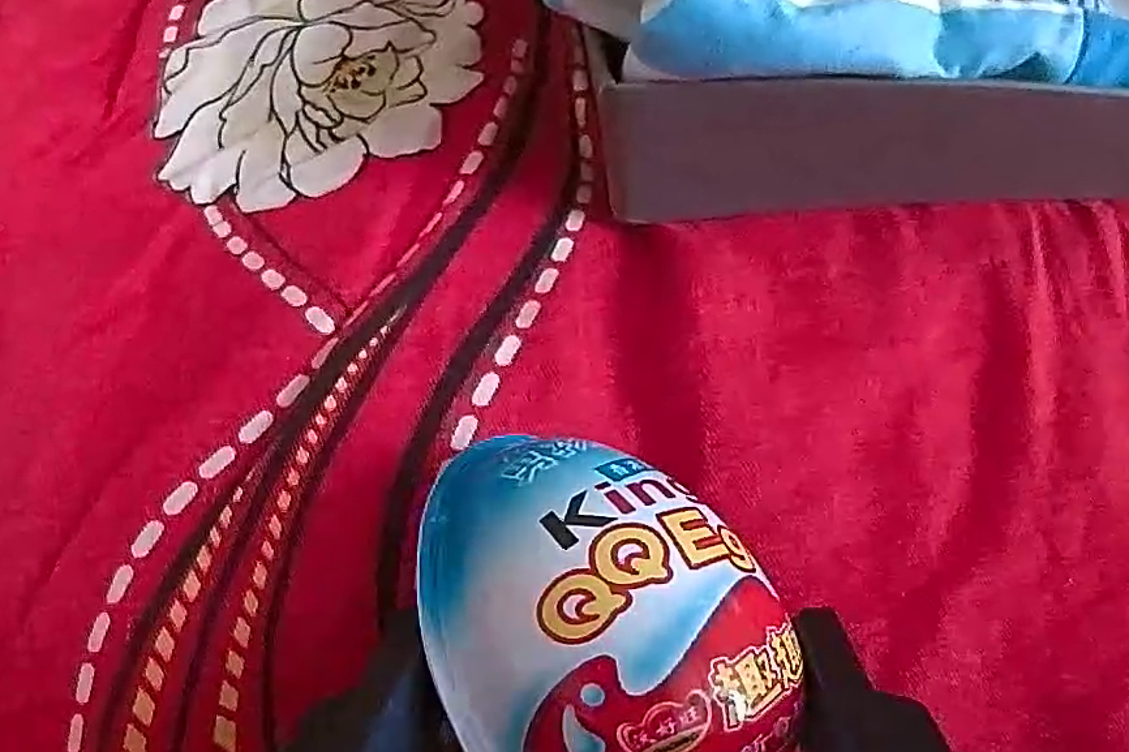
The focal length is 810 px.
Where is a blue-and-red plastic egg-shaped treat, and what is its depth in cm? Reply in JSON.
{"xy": [625, 671], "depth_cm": 8.6}
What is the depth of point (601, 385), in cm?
15.1
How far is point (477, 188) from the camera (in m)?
0.168
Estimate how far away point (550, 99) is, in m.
0.180
